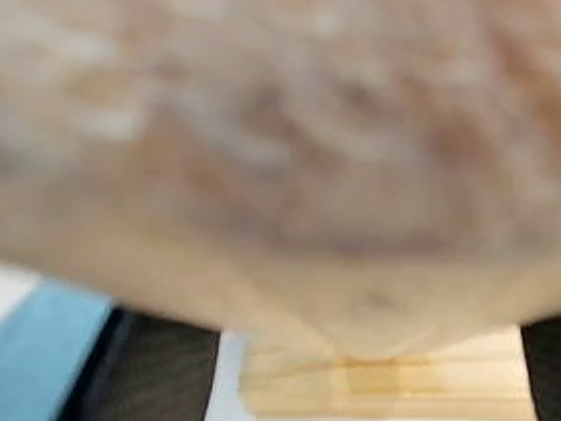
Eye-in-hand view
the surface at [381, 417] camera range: 25 centimeters
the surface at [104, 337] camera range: 7 centimeters
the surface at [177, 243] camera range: 6 centimeters
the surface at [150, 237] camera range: 6 centimeters
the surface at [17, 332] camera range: 7 centimeters
